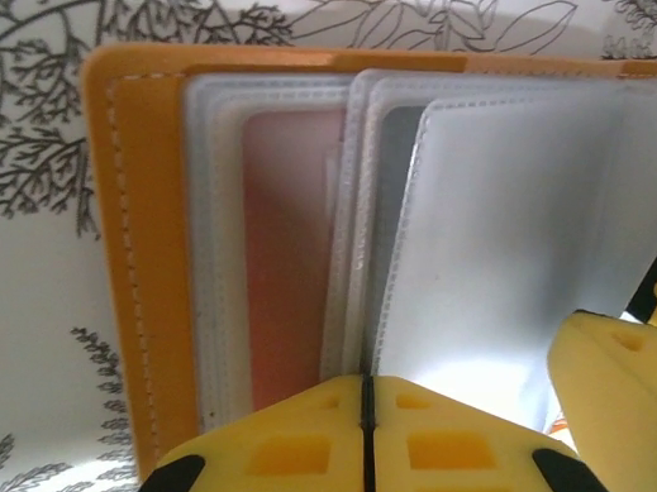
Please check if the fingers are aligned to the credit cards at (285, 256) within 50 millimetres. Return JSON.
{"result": true}
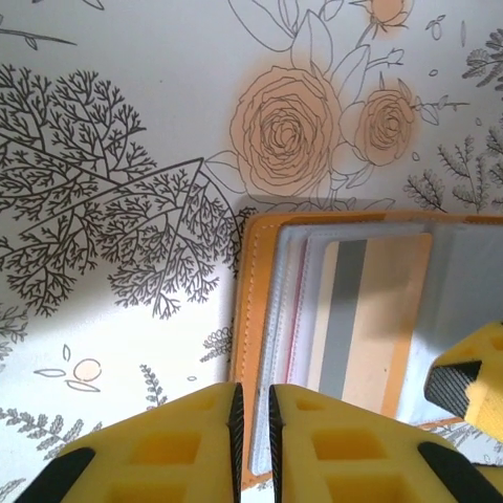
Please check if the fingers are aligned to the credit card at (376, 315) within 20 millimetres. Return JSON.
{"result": false}
